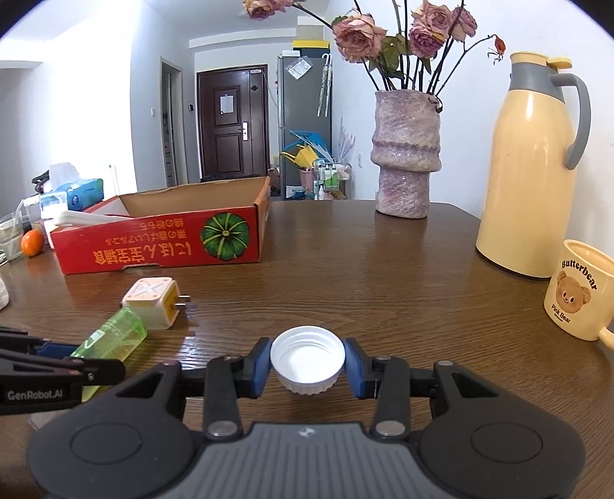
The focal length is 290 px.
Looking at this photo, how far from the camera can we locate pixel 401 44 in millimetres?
336

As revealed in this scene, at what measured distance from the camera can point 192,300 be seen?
0.883ft

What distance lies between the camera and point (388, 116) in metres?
0.429

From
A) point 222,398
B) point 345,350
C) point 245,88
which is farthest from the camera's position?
point 245,88

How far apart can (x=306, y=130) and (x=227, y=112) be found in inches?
81.88

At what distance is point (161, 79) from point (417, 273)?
152.87 inches

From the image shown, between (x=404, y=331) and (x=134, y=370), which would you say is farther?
(x=404, y=331)

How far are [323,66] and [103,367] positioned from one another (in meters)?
3.162

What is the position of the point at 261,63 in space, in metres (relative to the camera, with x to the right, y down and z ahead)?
(-0.732, -3.377, 3.546)

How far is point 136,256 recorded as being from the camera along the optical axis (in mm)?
320

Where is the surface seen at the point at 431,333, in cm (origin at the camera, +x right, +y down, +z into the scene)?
(10.4, 4.7, 22.1)

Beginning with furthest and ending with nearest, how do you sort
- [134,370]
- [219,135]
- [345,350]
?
[219,135], [134,370], [345,350]

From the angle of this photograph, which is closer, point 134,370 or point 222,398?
point 222,398

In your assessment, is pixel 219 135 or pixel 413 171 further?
pixel 219 135

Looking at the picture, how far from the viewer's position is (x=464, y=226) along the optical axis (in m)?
0.483

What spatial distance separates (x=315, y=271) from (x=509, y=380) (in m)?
0.228

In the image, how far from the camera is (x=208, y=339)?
8.61 inches

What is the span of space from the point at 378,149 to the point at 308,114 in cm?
261.0

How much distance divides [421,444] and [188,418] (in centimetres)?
14.6

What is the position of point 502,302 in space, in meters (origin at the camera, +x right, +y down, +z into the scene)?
(0.210, 0.027, 0.257)

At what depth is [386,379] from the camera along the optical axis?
8.1 cm

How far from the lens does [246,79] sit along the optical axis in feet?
12.086

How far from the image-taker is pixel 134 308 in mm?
211
